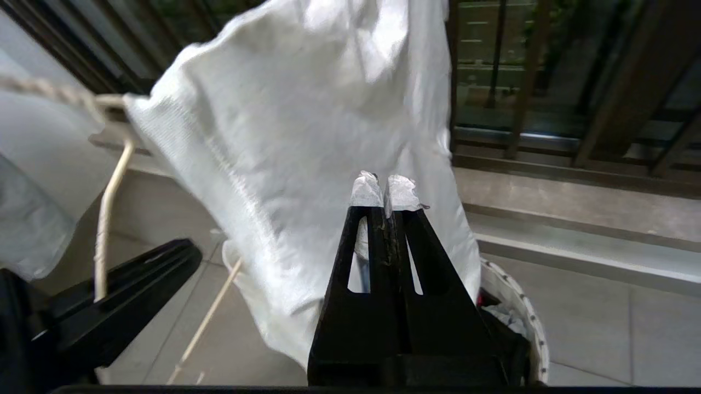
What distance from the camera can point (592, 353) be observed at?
0.818 m

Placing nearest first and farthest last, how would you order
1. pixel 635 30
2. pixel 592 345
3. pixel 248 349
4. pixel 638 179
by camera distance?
pixel 635 30 < pixel 638 179 < pixel 592 345 < pixel 248 349

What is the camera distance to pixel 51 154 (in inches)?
49.01

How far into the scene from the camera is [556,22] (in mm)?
537

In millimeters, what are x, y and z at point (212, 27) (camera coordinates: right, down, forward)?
(-302, -368, 756)

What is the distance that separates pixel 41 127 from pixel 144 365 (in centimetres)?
88.1

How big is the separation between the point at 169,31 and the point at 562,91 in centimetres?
84.9

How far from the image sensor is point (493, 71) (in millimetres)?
645

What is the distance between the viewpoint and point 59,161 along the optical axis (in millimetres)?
1275

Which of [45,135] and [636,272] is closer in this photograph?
[636,272]

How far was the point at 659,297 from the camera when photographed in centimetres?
84.3

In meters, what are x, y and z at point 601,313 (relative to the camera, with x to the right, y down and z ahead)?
(0.609, 0.281, 0.858)

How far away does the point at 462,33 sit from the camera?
0.592 meters

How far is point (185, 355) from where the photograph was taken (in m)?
1.053

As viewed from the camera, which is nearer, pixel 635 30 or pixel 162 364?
pixel 635 30

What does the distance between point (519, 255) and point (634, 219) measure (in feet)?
0.984

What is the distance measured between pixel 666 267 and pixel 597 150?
345mm

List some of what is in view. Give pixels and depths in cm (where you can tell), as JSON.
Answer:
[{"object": "basket", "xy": [526, 323], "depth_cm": 60.2}, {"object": "garment", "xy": [296, 137]}]
